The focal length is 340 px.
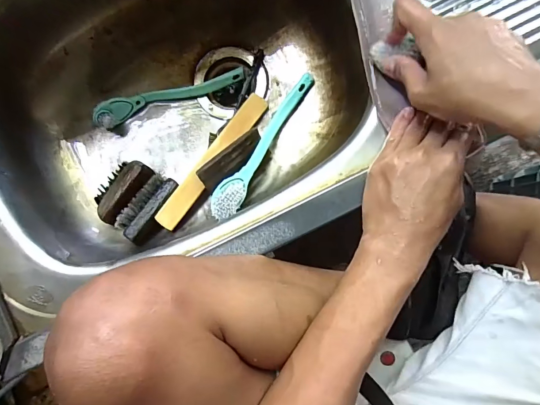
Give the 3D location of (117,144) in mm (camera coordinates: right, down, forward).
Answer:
(-235, -89, 508)

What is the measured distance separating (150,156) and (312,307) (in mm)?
329

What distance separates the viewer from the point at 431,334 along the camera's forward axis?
1.727ft

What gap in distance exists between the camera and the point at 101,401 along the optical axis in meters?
0.20

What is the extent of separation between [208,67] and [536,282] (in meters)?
0.51

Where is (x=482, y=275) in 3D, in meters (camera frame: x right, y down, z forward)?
(0.287, 0.099, 0.489)

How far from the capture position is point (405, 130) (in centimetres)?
35.2

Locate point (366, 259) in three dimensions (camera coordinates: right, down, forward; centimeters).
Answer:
(8.5, 5.1, 31.4)

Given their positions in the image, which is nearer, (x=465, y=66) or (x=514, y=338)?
(x=465, y=66)

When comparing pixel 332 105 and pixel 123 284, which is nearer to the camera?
pixel 123 284

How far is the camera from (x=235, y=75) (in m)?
0.51

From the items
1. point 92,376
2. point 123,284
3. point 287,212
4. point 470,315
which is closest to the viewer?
point 92,376

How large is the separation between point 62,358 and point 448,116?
333 mm

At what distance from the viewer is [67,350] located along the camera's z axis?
0.20 m

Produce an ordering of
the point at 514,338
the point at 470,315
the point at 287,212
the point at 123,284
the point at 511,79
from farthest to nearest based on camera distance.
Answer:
1. the point at 470,315
2. the point at 514,338
3. the point at 287,212
4. the point at 511,79
5. the point at 123,284

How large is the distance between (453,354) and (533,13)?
40.4cm

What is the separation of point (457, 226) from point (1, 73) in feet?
2.30

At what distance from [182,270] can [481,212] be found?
1.688ft

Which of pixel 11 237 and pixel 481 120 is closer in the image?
pixel 481 120

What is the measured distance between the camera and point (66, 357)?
0.20 meters

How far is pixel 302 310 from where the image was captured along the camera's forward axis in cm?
31.8

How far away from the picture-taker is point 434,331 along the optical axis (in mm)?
527

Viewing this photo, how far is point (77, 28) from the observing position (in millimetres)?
474
